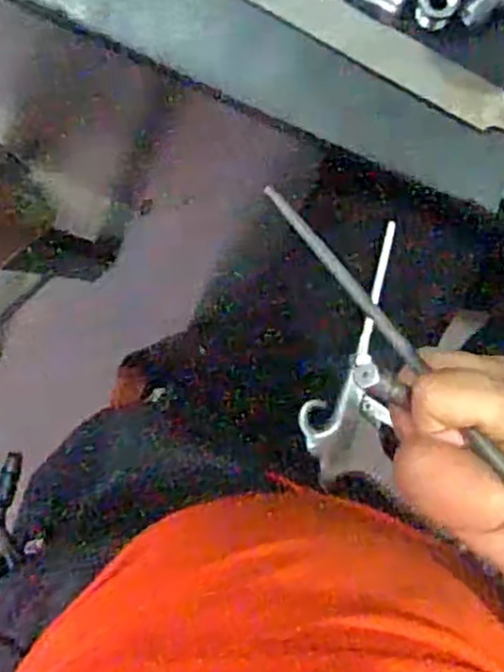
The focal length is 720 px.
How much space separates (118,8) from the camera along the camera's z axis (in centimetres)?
39.4

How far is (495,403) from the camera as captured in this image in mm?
271

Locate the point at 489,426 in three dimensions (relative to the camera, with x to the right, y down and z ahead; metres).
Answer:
(0.091, 0.035, 0.271)

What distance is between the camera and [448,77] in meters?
0.372

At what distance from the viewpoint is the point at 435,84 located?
374 mm

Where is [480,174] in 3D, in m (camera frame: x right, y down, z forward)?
(0.123, -0.086, 0.377)

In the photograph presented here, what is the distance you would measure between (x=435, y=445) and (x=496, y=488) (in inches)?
1.07

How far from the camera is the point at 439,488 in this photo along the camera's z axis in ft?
0.898

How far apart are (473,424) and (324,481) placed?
0.187m

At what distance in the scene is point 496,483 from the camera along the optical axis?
0.271 meters

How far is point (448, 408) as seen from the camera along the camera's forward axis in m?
0.276

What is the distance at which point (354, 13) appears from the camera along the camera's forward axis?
1.230ft

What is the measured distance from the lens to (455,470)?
0.899ft

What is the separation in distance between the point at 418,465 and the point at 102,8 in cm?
29.6

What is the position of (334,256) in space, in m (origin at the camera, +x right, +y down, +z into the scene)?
(0.039, -0.038, 0.337)
